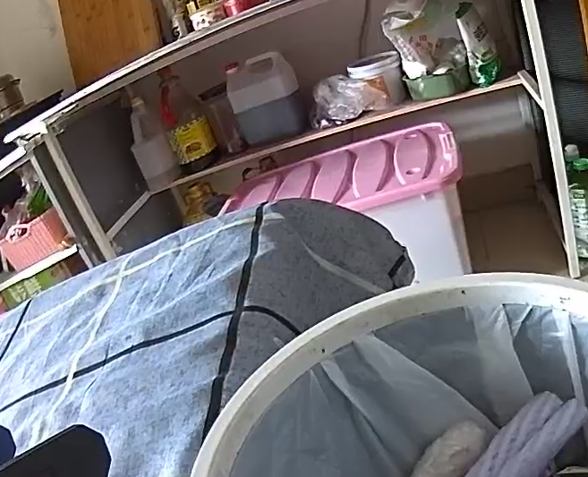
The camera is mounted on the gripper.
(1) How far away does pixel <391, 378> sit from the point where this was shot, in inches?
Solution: 12.3 inches, roughly.
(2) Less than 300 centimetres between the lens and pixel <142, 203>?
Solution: yep
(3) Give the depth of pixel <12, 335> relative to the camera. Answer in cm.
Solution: About 59.9 centimetres.
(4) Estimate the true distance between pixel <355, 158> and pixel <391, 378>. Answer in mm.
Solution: Best guess: 984 millimetres.
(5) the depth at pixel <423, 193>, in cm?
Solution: It's roughly 98.8 centimetres from the lens.
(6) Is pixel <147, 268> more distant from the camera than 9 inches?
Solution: yep
